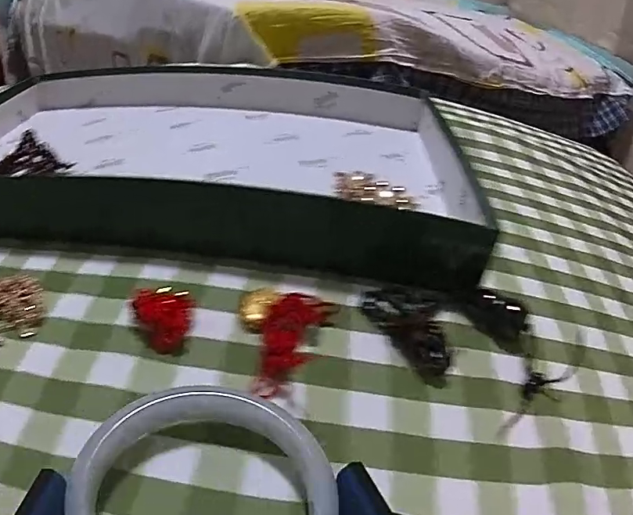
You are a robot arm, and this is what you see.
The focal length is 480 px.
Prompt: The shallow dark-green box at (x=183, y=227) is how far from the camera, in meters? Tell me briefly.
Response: It's roughly 0.197 metres from the lens.

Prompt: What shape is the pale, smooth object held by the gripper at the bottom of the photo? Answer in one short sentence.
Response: It is curved like a ring or an arch.

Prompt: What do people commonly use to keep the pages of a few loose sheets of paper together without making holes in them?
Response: A paper clip

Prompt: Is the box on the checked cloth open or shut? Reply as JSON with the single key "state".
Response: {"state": "open"}

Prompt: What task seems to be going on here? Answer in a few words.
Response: Sorting or putting away jewellery

